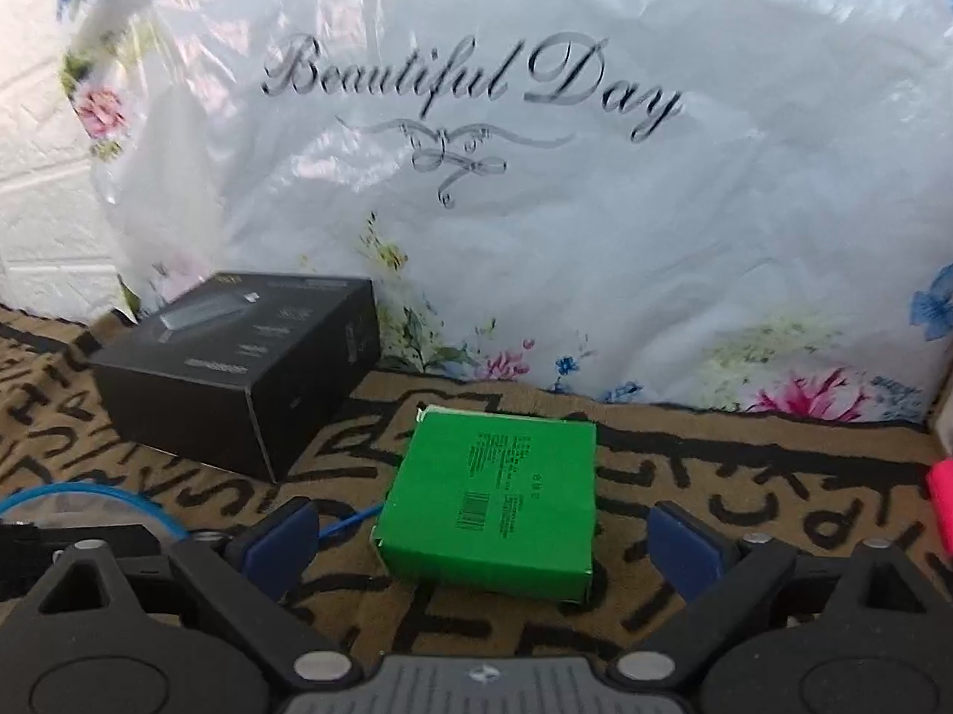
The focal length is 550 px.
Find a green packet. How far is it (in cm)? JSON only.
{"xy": [491, 501], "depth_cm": 15.8}
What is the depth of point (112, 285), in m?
0.315
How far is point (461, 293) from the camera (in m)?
0.232
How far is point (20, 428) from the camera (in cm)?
21.7
